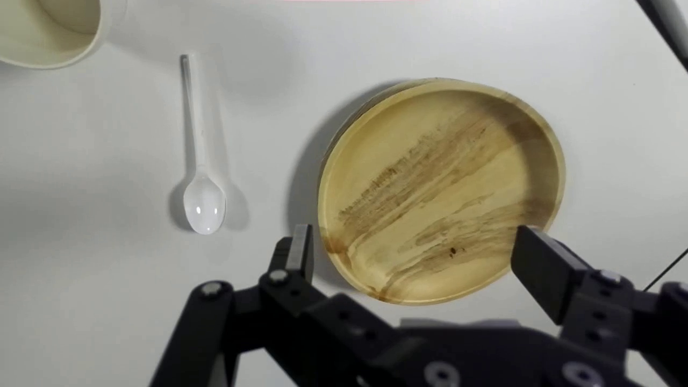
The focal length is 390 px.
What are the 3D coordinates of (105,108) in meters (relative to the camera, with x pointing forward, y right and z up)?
(0.326, -0.198, 0.072)

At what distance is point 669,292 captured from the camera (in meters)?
0.11

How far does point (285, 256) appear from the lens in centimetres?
13.4

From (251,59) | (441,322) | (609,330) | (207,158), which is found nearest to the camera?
(609,330)

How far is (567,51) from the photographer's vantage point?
1.327 feet

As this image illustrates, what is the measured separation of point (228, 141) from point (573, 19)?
0.36 metres

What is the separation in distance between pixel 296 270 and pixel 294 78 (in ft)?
0.87

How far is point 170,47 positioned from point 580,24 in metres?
0.39

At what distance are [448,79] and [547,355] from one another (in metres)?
0.30

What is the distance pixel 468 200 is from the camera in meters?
0.42

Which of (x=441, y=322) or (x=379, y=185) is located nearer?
(x=379, y=185)

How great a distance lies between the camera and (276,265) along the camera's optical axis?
129 mm

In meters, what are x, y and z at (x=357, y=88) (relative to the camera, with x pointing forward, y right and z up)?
(0.370, 0.012, 0.101)

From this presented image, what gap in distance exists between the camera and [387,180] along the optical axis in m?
0.40

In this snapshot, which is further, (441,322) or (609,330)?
(441,322)

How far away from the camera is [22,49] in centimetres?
23.3

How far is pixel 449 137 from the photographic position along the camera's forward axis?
381 millimetres

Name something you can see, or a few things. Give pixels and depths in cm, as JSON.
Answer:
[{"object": "round wooden plates", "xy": [430, 160], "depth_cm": 39.2}, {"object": "whitish cup", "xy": [64, 40], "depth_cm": 27.7}, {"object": "white plastic spoon", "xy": [205, 203], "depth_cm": 38.6}]
